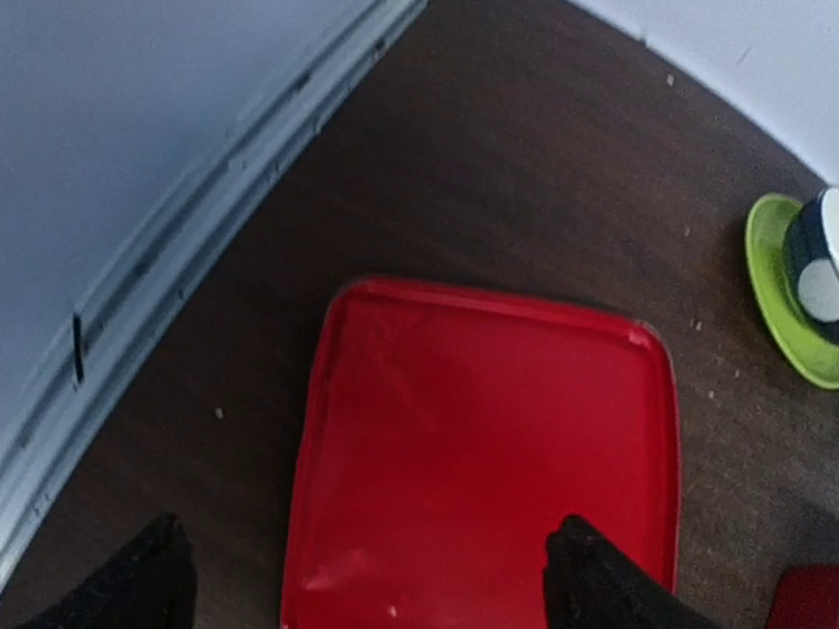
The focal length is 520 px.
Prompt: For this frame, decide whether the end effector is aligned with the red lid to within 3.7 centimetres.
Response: No

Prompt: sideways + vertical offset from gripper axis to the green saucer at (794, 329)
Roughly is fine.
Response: 30 centimetres to the right, 6 centimetres down

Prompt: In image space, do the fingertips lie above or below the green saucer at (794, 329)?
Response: Below

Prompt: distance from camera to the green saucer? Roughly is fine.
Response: 28 centimetres

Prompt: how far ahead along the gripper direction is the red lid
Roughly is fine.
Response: 12 centimetres

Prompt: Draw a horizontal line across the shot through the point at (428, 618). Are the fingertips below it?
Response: No

